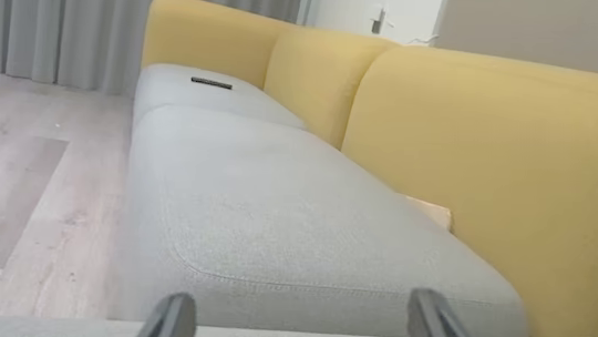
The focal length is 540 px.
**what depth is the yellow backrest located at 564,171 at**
86 centimeters from the camera.

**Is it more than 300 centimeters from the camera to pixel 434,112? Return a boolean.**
false

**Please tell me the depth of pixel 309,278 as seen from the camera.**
About 67 centimeters from the camera.

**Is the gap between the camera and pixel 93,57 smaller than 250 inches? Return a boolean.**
true

